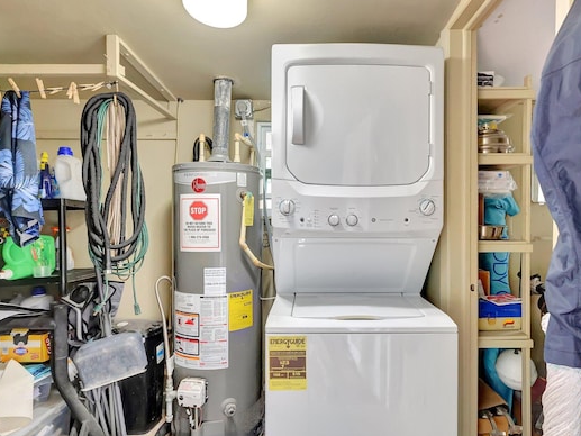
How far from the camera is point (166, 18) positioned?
1.30 metres

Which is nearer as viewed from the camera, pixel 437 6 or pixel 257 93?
pixel 437 6

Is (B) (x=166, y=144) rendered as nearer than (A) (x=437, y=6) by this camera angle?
No

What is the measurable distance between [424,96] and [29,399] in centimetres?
188

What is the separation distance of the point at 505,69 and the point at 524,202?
0.71 m

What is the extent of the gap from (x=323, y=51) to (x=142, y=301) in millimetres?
1864

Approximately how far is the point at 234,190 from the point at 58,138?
1455 millimetres

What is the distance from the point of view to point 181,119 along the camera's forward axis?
2193 mm

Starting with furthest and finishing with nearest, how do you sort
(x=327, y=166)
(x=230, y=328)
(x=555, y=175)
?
(x=230, y=328), (x=327, y=166), (x=555, y=175)

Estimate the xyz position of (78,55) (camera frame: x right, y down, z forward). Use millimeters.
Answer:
(-1013, -777, 1654)

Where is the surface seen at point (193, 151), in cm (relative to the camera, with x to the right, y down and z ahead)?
(-60, -42, 210)

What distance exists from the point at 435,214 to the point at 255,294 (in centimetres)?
93

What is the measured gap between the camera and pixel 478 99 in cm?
136

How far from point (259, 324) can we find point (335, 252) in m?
0.61

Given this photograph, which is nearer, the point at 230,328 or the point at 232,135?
the point at 230,328

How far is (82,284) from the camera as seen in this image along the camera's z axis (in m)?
1.61

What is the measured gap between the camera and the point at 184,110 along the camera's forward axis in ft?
7.19

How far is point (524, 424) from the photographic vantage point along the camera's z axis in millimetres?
1332

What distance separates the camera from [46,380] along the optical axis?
4.68ft

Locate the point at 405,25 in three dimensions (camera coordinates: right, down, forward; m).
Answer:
(0.47, -0.78, 1.33)

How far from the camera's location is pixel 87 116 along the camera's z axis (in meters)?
1.43

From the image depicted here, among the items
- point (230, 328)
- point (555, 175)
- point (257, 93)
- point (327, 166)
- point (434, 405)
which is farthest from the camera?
point (257, 93)

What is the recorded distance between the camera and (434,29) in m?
1.35
